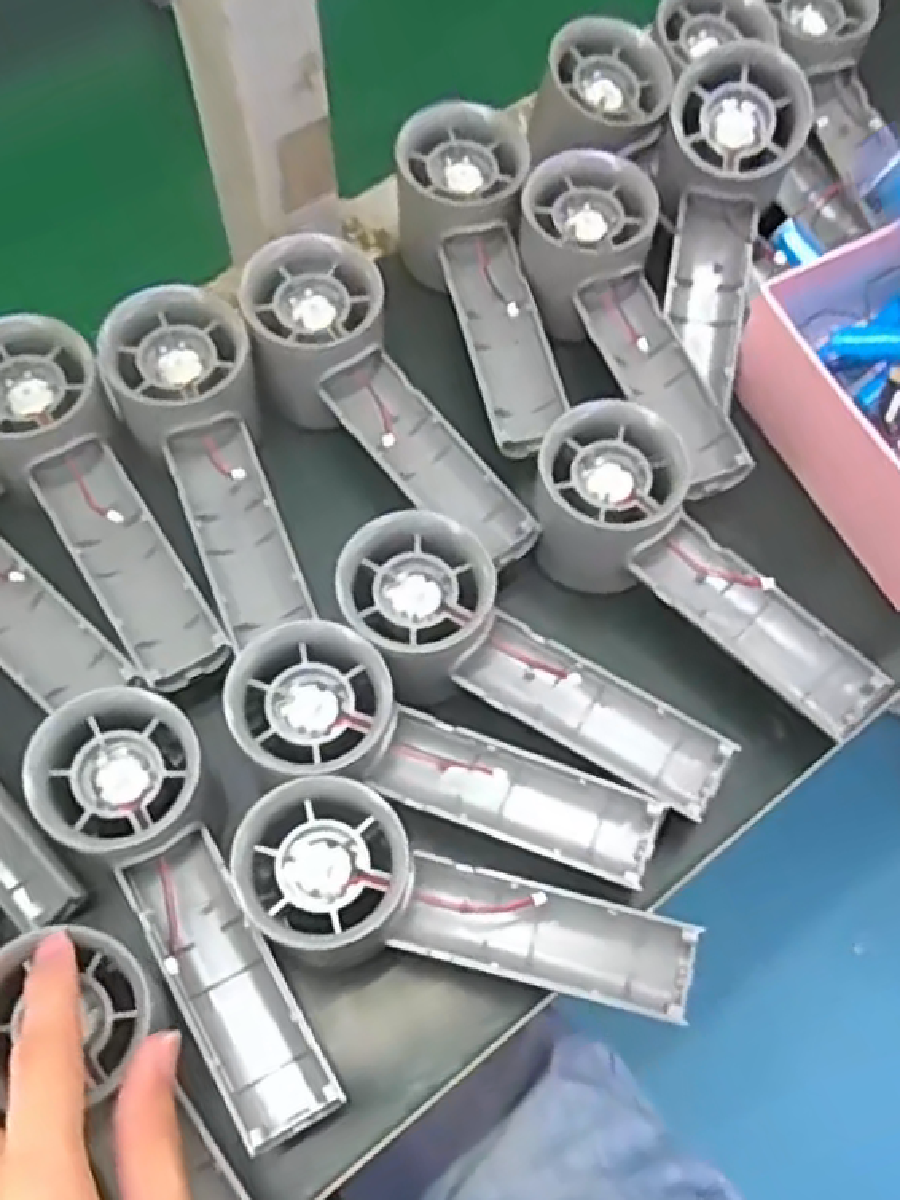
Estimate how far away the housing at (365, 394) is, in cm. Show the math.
Edges: (293, 233), (500, 567)
Real span ≈ 16.5 cm
Apparent span = √((500 - 293)² + (567 - 233)²) = 393 px
Focal length ≈ 1060 px
Depth = focal length × real span / apparent span = 1060 × 16.5 / 393 = 44.5 cm
